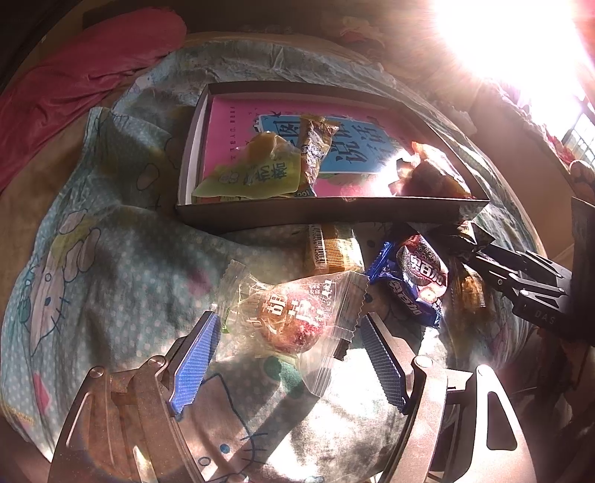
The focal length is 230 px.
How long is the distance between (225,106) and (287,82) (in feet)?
0.301

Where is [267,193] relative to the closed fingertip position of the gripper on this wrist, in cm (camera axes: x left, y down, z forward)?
(1.6, -7.4, 1.4)

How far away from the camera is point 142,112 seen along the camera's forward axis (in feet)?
0.752

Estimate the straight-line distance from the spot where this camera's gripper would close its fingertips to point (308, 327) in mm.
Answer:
39

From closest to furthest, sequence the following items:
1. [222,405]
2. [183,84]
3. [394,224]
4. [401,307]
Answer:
[222,405] < [401,307] < [394,224] < [183,84]

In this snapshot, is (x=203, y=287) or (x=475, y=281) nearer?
(x=203, y=287)

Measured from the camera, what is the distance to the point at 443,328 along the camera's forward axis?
0.147m

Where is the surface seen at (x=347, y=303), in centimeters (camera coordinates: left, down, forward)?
(-2.5, 2.3, 10.3)

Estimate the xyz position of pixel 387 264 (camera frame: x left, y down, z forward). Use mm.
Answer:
(-62, 6, 141)

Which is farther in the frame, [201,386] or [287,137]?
[287,137]

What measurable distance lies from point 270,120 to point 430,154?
0.623 feet

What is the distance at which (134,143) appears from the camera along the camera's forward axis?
0.522 ft

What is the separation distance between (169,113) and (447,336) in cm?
37.6

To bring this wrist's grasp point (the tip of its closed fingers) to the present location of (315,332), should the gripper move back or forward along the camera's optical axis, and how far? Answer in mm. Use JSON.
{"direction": "back", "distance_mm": 37}

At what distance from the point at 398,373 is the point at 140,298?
131 mm

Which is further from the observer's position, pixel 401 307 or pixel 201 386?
pixel 401 307

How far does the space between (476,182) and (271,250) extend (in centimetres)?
25.4

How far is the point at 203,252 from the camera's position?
12.7cm

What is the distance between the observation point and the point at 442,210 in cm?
17.6

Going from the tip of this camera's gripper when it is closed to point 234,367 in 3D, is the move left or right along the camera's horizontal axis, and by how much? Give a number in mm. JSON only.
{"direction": "left", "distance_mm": 31}

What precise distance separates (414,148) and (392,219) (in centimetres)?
13.8

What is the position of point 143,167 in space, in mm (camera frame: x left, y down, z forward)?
(139, -82, 170)

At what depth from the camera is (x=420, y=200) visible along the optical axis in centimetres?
15.7

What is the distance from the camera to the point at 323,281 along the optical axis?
109 mm

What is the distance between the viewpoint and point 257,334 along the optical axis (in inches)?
3.85

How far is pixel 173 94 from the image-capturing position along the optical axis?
25.2 centimetres

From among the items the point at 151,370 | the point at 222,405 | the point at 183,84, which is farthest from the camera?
the point at 183,84
